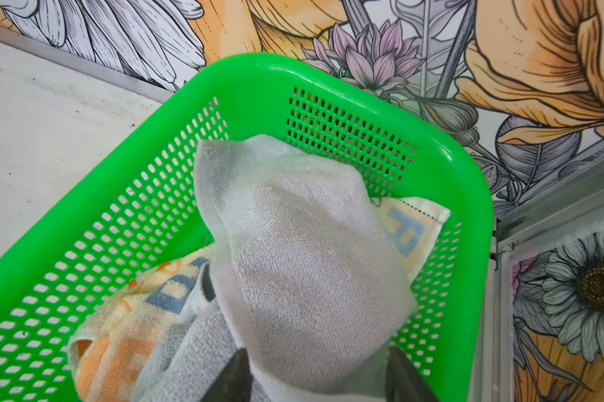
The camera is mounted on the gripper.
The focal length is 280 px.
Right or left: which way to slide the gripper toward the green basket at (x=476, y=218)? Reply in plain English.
Right, no doubt.
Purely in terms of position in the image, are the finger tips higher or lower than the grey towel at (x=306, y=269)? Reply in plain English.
In the image, the finger tips appear lower than the grey towel at (x=306, y=269).
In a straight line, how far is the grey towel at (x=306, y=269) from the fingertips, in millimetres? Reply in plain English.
I'd put it at 76 mm.
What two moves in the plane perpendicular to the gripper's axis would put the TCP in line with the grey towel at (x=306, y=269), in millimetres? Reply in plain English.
You'd move 5 mm left and 21 mm down.
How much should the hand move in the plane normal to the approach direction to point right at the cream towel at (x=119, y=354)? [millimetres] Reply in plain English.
You'd move 121 mm left and 66 mm down.
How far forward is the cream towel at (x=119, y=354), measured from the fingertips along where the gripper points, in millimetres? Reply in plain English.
53 mm more.
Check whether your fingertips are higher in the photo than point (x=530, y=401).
Yes.
